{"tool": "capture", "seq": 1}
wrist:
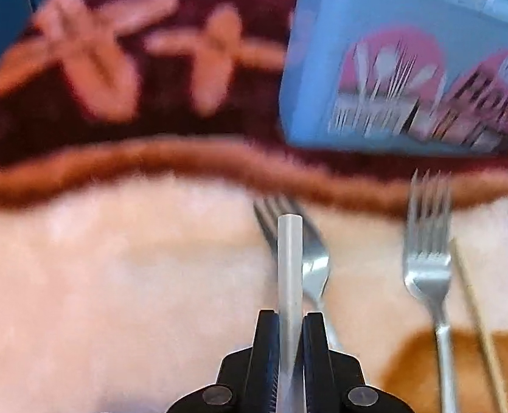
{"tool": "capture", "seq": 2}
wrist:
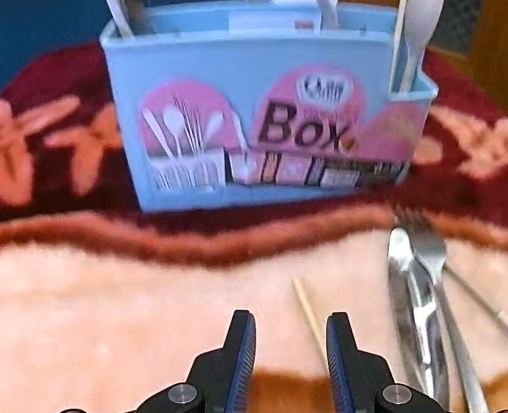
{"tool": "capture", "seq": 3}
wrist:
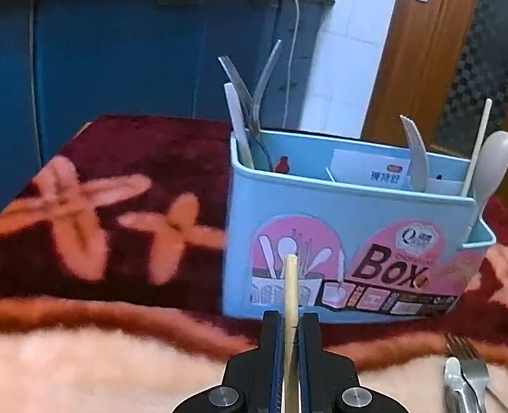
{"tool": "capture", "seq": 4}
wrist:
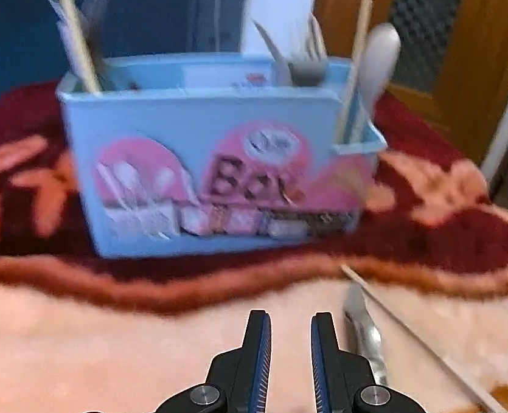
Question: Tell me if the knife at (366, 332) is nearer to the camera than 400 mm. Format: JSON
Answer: {"result": true}

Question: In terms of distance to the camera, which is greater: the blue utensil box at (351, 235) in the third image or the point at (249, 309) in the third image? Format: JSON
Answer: {"result": "point at (249, 309) in the third image"}

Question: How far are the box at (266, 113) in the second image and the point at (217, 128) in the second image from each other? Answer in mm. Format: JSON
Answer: {"result_mm": 27}

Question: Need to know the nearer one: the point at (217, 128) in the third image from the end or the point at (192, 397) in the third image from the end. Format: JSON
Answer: {"result": "point at (192, 397) in the third image from the end"}

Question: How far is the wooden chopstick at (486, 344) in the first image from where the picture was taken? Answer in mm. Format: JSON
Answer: {"result_mm": 151}

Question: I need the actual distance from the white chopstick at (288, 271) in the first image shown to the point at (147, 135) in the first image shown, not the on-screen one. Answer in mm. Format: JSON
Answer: {"result_mm": 118}

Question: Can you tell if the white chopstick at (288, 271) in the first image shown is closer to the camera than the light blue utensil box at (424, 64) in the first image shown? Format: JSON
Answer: {"result": true}

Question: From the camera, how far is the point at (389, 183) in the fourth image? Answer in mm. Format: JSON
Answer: {"result_mm": 322}

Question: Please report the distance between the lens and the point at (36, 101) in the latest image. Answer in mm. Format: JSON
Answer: {"result_mm": 398}

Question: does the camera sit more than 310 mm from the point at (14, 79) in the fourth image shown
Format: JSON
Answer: {"result": true}

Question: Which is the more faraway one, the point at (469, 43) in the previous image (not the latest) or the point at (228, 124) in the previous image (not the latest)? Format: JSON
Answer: {"result": "point at (469, 43) in the previous image (not the latest)"}

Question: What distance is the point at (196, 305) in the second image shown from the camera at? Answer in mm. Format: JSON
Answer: {"result_mm": 178}

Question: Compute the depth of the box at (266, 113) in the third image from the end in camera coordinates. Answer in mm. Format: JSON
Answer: {"result_mm": 190}

